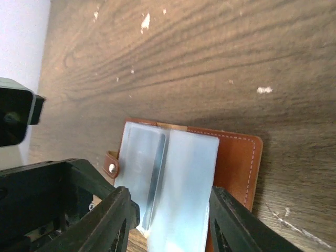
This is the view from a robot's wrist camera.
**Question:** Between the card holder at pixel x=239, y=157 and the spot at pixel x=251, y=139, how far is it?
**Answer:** They're about 14 mm apart.

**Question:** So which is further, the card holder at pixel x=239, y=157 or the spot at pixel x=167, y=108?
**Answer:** The farther one is the spot at pixel x=167, y=108.

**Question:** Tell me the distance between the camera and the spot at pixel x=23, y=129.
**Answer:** 143 mm.

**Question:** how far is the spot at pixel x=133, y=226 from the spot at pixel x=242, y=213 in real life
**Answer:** 95 mm or so.

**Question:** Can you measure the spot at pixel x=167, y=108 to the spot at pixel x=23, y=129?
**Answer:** Just about 115 mm.

